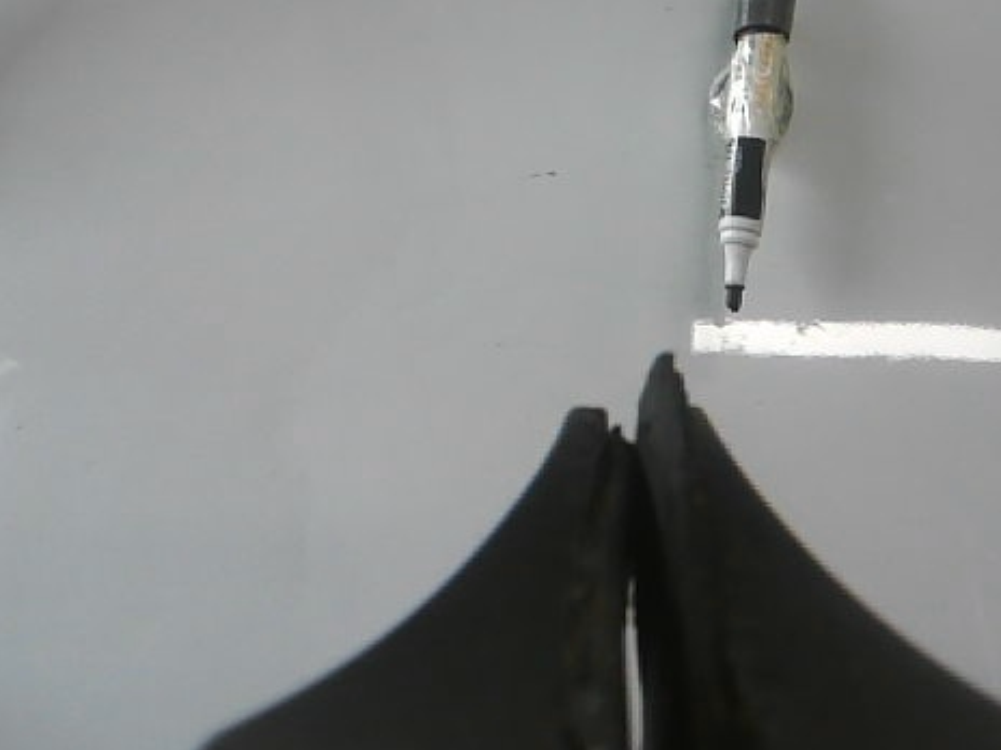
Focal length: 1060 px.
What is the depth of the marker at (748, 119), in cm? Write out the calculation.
True size ≈ 2.7 cm
Opposite edges: (710, 119), (788, 121)
Size in pixels = √((788 - 710)² + (121 - 119)²) = 78 px
Distance from the camera = focal length × true size / size in pixels = 1060 × 2.7 / 78 = 36.7 cm
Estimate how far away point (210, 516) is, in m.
0.355
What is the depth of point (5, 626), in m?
0.348
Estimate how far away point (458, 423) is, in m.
0.362
